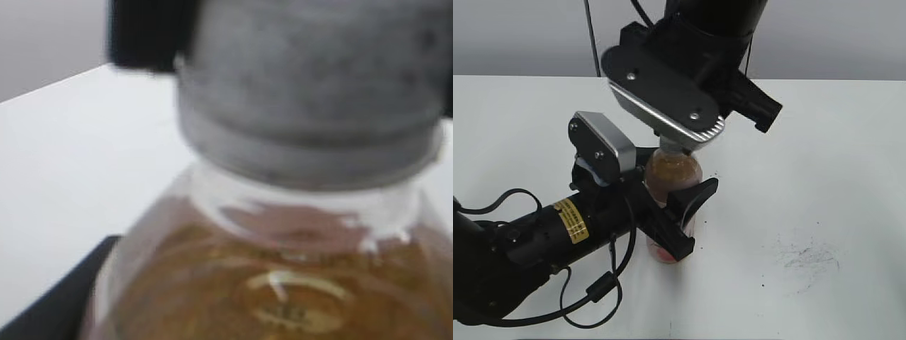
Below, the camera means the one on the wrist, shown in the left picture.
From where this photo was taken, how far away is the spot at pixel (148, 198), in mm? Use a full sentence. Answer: From the viewpoint of this photo, the spot at pixel (148, 198) is 374 mm away.
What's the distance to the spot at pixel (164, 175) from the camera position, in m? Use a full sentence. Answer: The spot at pixel (164, 175) has a depth from the camera of 0.395 m.
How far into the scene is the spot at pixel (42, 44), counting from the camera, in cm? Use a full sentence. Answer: The distance between the lens and the spot at pixel (42, 44) is 66.7 cm.
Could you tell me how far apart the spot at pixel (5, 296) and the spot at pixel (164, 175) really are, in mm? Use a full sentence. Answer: The vector from the spot at pixel (5, 296) to the spot at pixel (164, 175) has a length of 127 mm.
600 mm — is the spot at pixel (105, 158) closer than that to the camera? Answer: yes
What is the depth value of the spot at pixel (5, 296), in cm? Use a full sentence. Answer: The distance from the camera to the spot at pixel (5, 296) is 30.2 cm.
